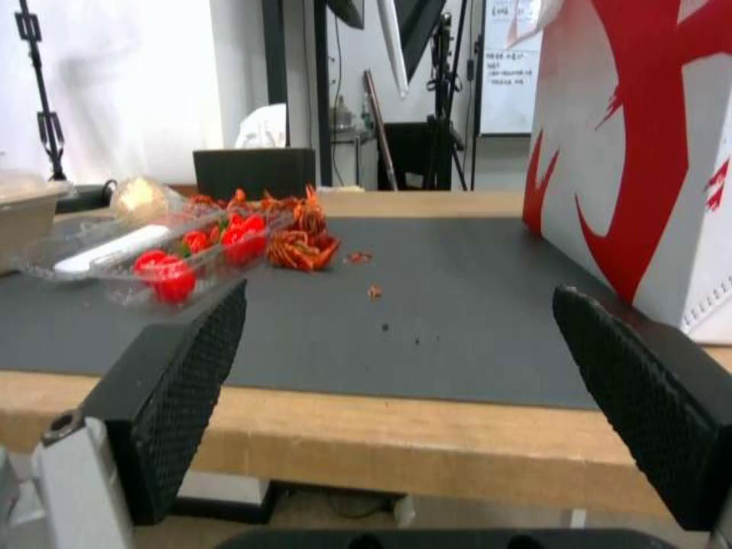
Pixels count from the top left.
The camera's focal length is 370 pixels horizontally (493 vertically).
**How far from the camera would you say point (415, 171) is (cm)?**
275.2 cm

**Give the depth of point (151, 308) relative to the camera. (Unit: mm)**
315 mm

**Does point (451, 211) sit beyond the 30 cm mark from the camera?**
yes

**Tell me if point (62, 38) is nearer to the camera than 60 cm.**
no

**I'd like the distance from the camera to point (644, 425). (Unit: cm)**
8.4 cm

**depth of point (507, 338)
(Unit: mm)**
255 mm

